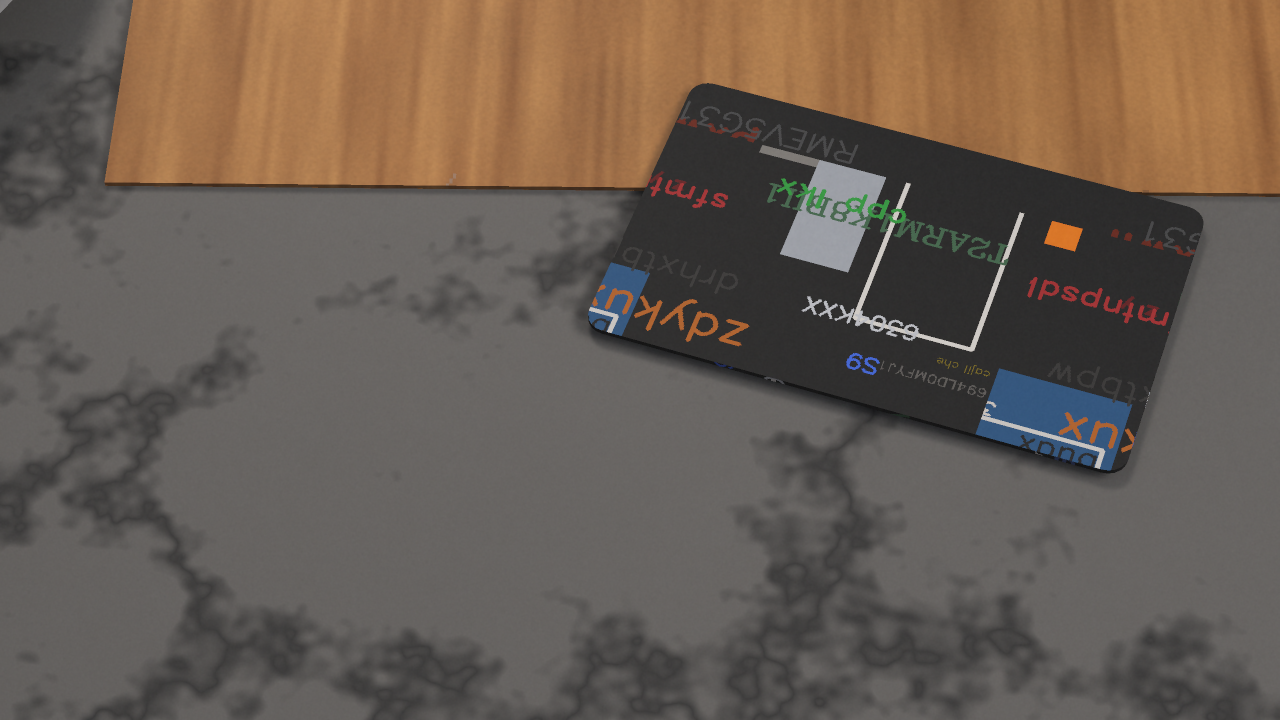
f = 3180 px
Depth reading at the card located at (902,275)? Roughly is fine.
Answer: The card located at (902,275) sits about 498 millimetres away.
Where along the depth axis is the surface at (715,635), counting from the camera? Roughly is fine.
Answer: 460 millimetres.
dist the surface at (671,119) to the card located at (902,275)? Roughly is fine.
Answer: 49 millimetres
What's the distance from my viewpoint to the surface at (599,398)? Roughly is fine.
Answer: 486 millimetres or so.
